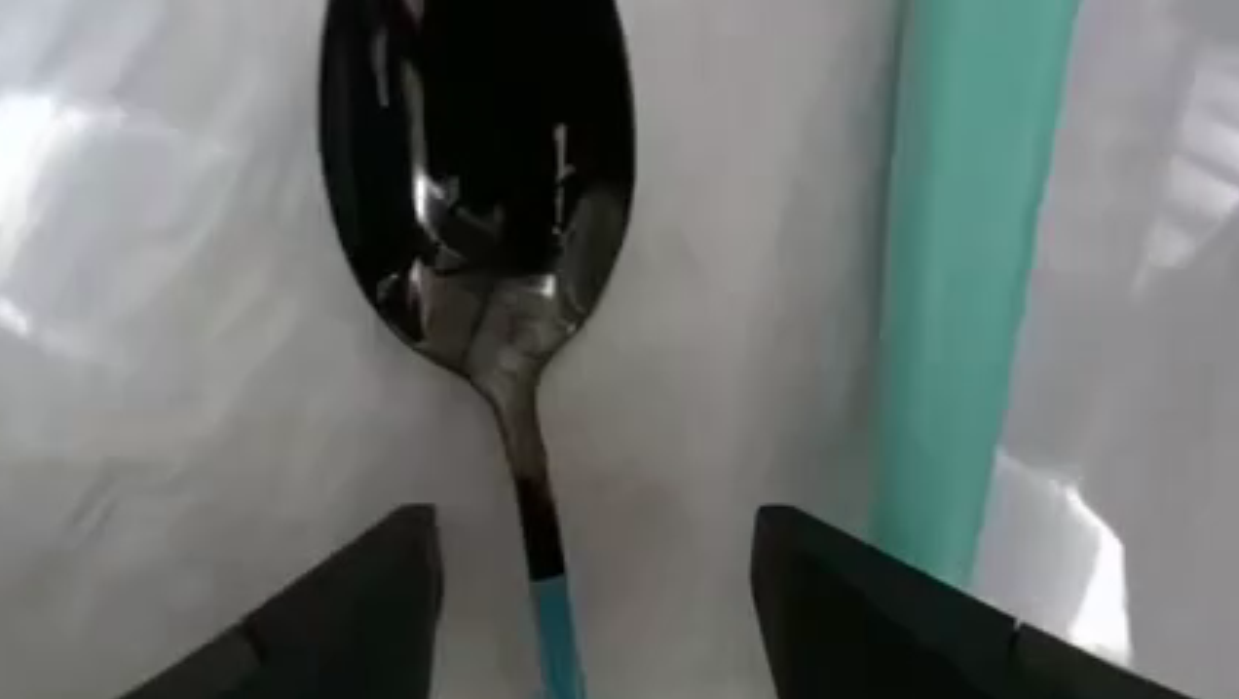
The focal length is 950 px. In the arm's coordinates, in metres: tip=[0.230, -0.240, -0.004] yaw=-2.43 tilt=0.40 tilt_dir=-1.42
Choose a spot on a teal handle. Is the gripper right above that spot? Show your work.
Teal handle: pixel (974, 171)
Spot straight below the gripper: (573, 537)
Offset right in the picture ≈ 0.046 m
Offset up in the picture ≈ 0.045 m
Picture right, in the arm's axes = (cos(yaw), sin(yaw)) = (cos(-2.43), sin(-2.43)) = (-0.757, -0.653)
Picture up, in the arm's axes = (-sin(yaw), cos(yaw)) = (0.653, -0.757)
Move = offset right · picture right + offset up · picture up = 0.046 · (-0.757, -0.653) + 0.045 · (0.653, -0.757) = (-0.005, -0.064) m
New position = tip + move = (0.230, -0.240) + (-0.005, -0.064) = (0.225, -0.304) m
Length of the move = √((-0.005)² + (-0.064)²) = 0.064 m
Lined up (within 0.02 m)? 0.064 ≥ 0.02, so no
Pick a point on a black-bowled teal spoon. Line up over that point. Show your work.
Black-bowled teal spoon: pixel (480, 127)
Spot straight below the gripper: (573, 537)
Offset right in the picture ≈ -0.013 m
Offset up in the picture ≈ 0.047 m
Picture right, in the arm's axes = (cos(yaw), sin(yaw)) = (cos(-2.43), sin(-2.43)) = (-0.757, -0.653)
Picture up, in the arm's axes = (-sin(yaw), cos(yaw)) = (0.653, -0.757)
Move = offset right · picture right + offset up · picture up = -0.013 · (-0.757, -0.653) + 0.047 · (0.653, -0.757) = (0.041, -0.027) m
New position = tip + move = (0.230, -0.240) + (0.041, -0.027) = (0.271, -0.267) m
Length of the move = √(0.041² + (-0.027)²) = 0.049 m
Lined up to begin with (within 0.02 m)? 0.049 ≥ 0.02, so no
